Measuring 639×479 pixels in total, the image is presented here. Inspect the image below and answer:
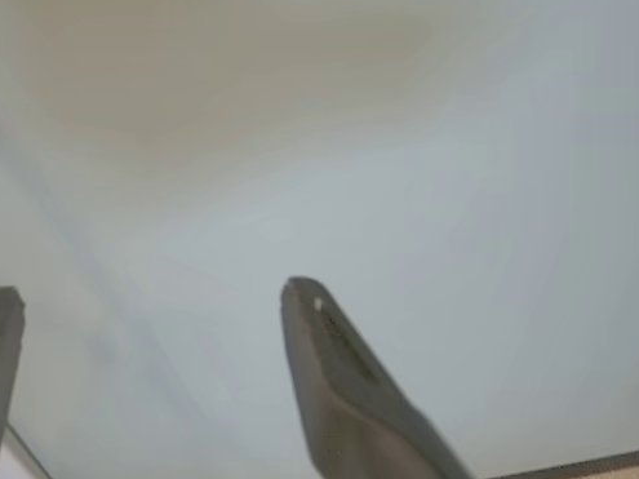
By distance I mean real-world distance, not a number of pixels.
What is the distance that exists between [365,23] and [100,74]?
0.223ft

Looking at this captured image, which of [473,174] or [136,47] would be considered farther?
[473,174]

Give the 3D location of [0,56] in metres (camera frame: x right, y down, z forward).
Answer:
(-0.076, -0.045, 0.138)

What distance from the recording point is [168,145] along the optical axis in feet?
0.563

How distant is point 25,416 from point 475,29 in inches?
8.60

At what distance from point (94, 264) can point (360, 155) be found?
9.0 cm

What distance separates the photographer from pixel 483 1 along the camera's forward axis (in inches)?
6.73

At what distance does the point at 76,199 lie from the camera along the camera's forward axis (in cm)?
17.5

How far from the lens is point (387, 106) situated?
7.28 inches

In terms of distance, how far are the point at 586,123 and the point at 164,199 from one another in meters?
0.129

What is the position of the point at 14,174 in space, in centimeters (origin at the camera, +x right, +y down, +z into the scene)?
(-8.4, -1.8, 16.3)

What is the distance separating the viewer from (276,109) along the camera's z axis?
0.175 m

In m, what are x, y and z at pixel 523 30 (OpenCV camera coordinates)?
(0.052, -0.055, 0.181)

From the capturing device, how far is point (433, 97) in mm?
188

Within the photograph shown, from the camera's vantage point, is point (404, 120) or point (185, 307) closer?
point (404, 120)

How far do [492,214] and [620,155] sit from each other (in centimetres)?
4.2

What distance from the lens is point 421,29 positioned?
171mm

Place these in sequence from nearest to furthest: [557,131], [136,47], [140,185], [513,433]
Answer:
[136,47], [140,185], [557,131], [513,433]

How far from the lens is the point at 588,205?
0.242 m

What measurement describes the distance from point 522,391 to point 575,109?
16.7 cm

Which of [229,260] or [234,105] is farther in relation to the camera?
[229,260]

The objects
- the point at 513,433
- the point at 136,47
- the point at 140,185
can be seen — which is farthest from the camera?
the point at 513,433

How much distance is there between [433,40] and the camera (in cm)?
17.4
